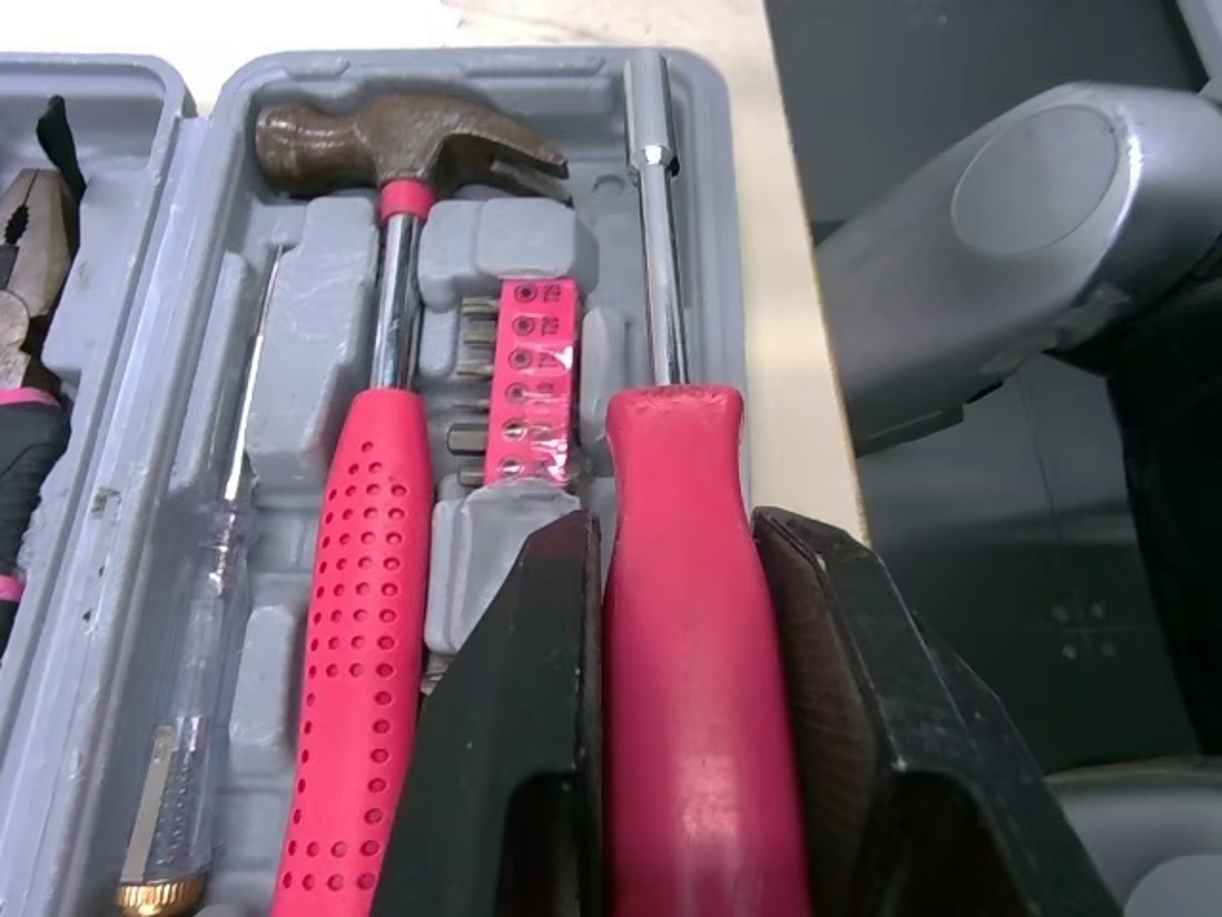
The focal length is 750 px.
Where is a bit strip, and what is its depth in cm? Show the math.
Position in the image: (537, 375)
Endpoints: (493, 377), (575, 383)
Span in pixels = √((575 - 493)² + (383 - 377)²) = 82 px
Real span ≈ 1.6 cm
Distance from the camera = focal length · real span / span in pixels = 750 · 1.6 / 82 = 14.6 cm
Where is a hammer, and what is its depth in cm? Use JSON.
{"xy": [382, 146], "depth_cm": 16.7}
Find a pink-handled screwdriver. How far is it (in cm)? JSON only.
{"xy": [695, 669], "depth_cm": 7.1}
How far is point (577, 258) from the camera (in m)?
0.16
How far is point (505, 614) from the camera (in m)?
0.07
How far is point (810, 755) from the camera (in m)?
0.07
